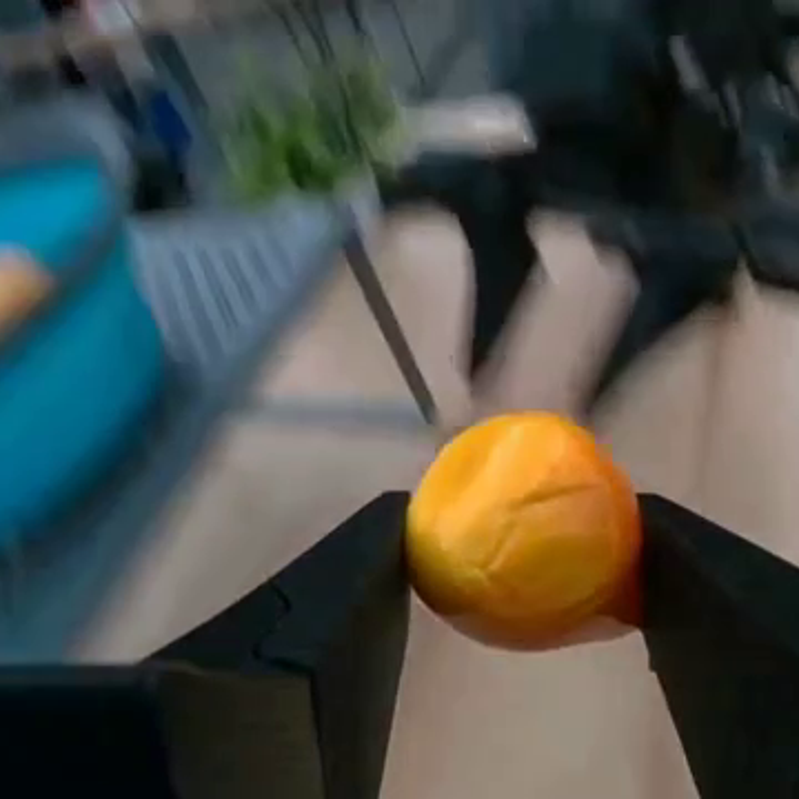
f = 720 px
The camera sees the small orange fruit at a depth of 9 cm.
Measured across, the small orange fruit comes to 3 cm.
